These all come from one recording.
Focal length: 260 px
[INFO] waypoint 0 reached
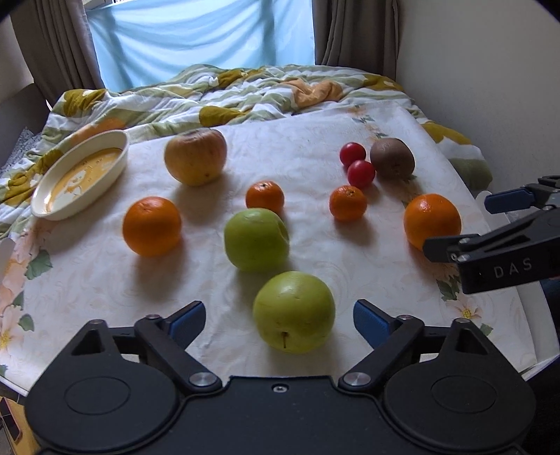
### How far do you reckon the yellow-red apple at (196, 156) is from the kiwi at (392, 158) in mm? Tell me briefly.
Just about 201 millimetres.

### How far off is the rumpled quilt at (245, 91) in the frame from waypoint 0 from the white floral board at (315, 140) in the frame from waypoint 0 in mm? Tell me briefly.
About 718 millimetres apart.

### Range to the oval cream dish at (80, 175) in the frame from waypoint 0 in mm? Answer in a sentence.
It's 320 millimetres away.

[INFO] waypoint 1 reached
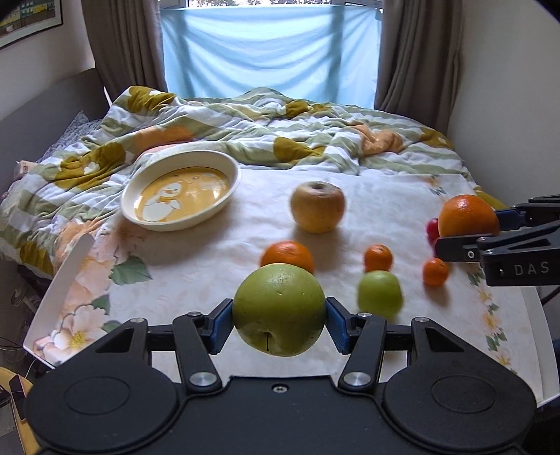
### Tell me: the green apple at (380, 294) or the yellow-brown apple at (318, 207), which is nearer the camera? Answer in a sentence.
The green apple is in front.

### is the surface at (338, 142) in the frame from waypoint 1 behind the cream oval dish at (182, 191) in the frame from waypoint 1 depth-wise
yes

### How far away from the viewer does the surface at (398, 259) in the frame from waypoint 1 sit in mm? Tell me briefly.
Approximately 306 millimetres.

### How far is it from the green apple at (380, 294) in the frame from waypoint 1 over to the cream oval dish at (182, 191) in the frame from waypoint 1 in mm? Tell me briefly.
Looks like 325 millimetres.

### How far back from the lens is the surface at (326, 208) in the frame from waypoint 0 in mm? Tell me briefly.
Looks like 249 millimetres.

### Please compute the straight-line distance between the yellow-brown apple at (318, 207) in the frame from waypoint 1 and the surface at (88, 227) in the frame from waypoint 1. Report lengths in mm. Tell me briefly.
About 686 millimetres, straight-line.

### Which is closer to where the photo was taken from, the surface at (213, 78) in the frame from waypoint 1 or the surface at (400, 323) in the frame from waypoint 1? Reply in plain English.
Looks like the surface at (400, 323) in the frame from waypoint 1.

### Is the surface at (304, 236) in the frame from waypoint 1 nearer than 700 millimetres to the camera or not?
yes

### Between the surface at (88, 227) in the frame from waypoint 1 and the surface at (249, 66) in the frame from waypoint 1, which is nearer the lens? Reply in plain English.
Going with the surface at (88, 227) in the frame from waypoint 1.

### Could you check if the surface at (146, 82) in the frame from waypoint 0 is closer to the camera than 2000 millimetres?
yes

